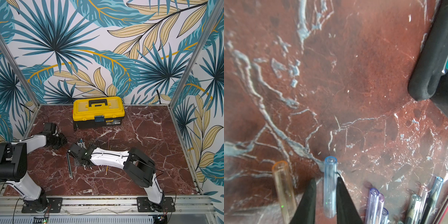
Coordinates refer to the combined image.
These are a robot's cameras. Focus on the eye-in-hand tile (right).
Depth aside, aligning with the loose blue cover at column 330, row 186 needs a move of 0.4 cm to the right and 0.5 cm down.
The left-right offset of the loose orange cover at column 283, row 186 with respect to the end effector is 2.8 cm to the left.
